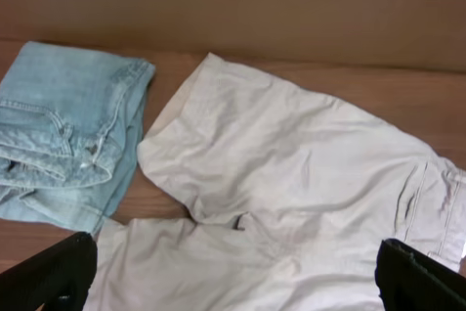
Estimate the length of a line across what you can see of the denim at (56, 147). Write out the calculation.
Physical size ≈ 27.9 cm
Opposite edges: (42, 221), (75, 48)
Size in pixels = √((75 − 42)² + (221 − 48)²) = 176 px
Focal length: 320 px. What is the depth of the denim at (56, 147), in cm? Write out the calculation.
Distance = focal length × physical size / size in pixels = 320 × 27.9 / 176 = 50.7 cm
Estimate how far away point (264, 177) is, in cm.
51.9
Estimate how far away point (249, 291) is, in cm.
46.2
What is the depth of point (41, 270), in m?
0.070
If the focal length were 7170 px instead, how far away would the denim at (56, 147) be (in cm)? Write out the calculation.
Distance = focal length × physical size / size in pixels = 7170 × 27.9 / 176 = 1136.6 cm
